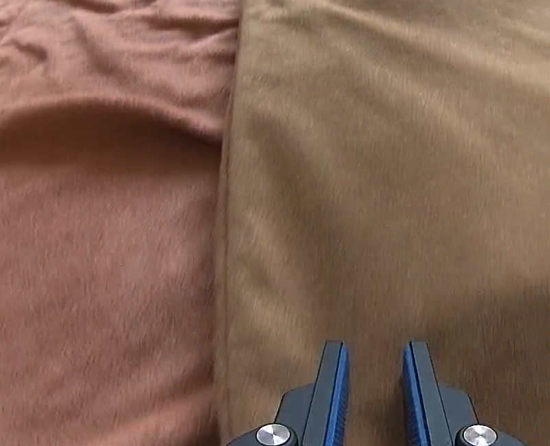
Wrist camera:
Input: From the camera, how far is the spot at pixel (52, 318)? Tell me briefly.
Output: Around 0.138 m.
Input: From the camera, how far is the spot at pixel (120, 278)? Tell me briefly.
Output: Around 0.144 m.
Input: From the camera, how far is the spot at pixel (358, 366)? Tell me briefly.
Output: Around 0.119 m.
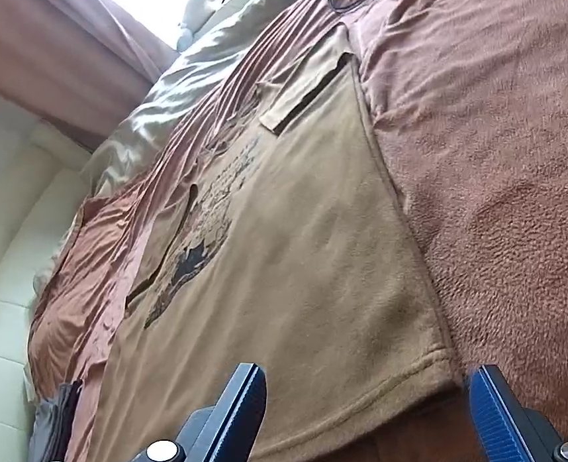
Input: From the camera, how far is the spot at pixel (478, 213)? Tell me briefly.
Output: Around 0.207 m.
Input: From the camera, how far is the spot at pixel (181, 47)? Tell me briefly.
Output: Around 1.746 m.
Input: From the camera, how far is the spot at pixel (114, 81)? Tell me briefly.
Output: Around 1.733 m.
